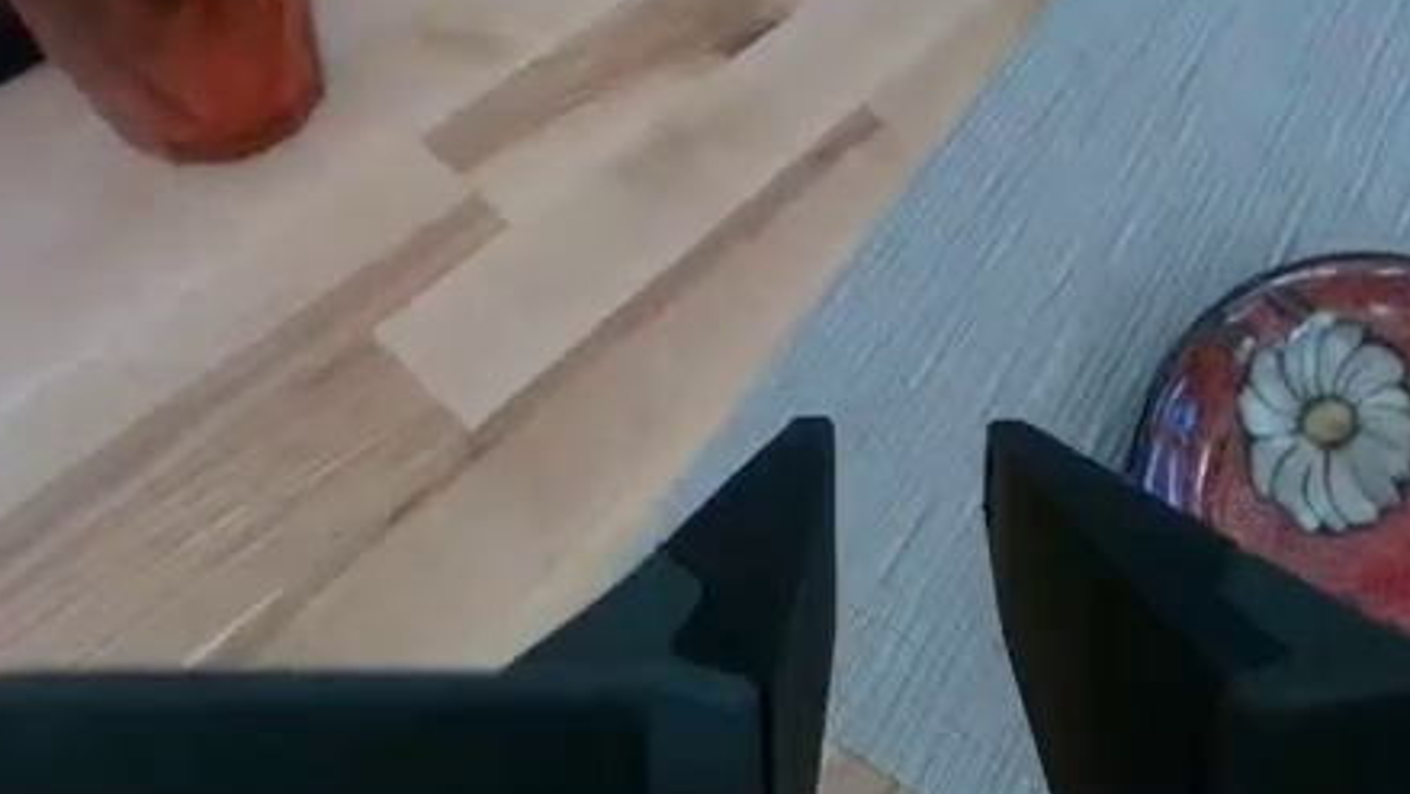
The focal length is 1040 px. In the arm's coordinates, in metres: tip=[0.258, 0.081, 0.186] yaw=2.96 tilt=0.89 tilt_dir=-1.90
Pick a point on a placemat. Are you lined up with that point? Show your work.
Placemat: pixel (1340, 69)
Going straight down, the gripper lands at: (742, 731)
Error right in the image ≈ 0.235 m
Error up in the image ≈ 0.257 m
Image right, in the arm's axes = (cos(yaw), sin(yaw)) = (cos(2.96), sin(2.96)) = (-0.984, 0.181)
Image up, in the arm's axes = (-sin(yaw), cos(yaw)) = (-0.181, -0.984)
Move = error right * image right + error up * image up = 0.235 * (-0.984, 0.181) + 0.257 * (-0.181, -0.984) = (-0.278, -0.210) m
Target = tip + move = (0.258, 0.081) + (-0.278, -0.210) = (-0.020, -0.129) m
Distance to move = sqrt((-0.278)^2 + (-0.210)^2) = 0.348 m
Lined up (within 0.02 m)? 0.348 >= 0.02, so no
